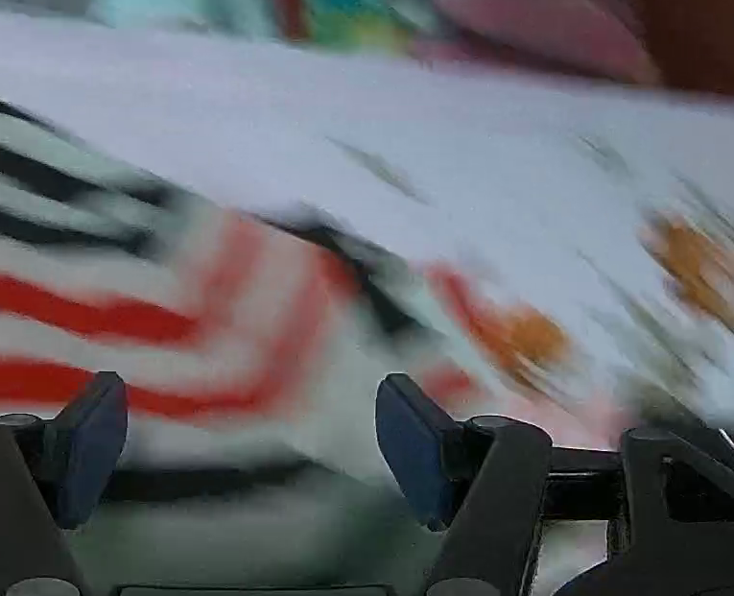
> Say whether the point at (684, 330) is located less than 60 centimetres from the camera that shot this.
yes
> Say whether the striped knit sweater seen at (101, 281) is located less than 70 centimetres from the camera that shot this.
yes
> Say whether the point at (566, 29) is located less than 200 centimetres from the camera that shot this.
yes
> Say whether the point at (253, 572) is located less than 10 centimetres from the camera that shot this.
no
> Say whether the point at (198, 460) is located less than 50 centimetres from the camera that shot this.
yes
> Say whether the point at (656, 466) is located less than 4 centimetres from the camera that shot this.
no
